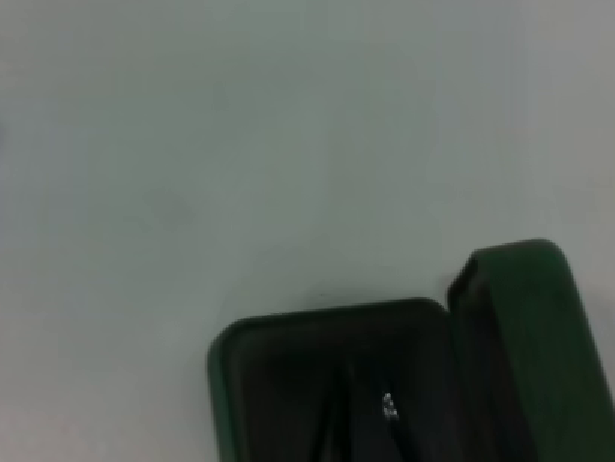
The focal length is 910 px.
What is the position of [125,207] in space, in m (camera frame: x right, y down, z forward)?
(-0.046, -0.006, 0.226)

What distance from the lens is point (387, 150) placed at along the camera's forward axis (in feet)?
0.832

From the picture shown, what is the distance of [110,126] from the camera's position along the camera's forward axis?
0.231 m

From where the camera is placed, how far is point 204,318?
22.5 centimetres

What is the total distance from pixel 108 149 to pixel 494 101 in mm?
114

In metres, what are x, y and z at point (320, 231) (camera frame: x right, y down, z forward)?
(0.003, 0.000, 0.240)

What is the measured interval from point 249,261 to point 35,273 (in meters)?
0.053

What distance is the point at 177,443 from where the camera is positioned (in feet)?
0.704

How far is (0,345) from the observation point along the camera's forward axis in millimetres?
209

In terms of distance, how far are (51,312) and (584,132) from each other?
6.45 inches

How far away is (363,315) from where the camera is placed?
0.728 ft

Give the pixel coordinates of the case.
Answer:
[530, 393]

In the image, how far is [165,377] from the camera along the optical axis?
218 mm

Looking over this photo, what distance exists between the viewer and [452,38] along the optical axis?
0.893 feet
